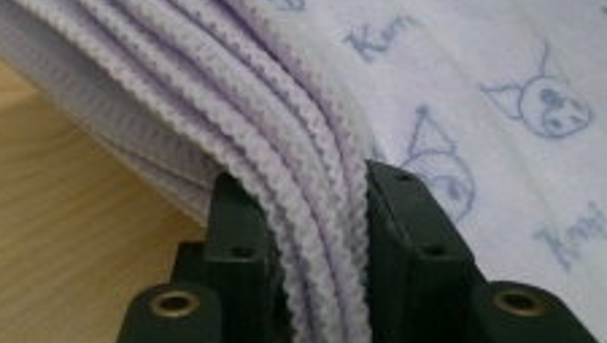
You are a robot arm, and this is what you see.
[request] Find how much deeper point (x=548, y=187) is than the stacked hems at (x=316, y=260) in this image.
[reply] 0.043 meters.
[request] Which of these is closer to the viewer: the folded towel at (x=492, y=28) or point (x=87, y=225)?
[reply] The folded towel at (x=492, y=28).
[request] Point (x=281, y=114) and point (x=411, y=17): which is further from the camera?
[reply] Point (x=411, y=17).
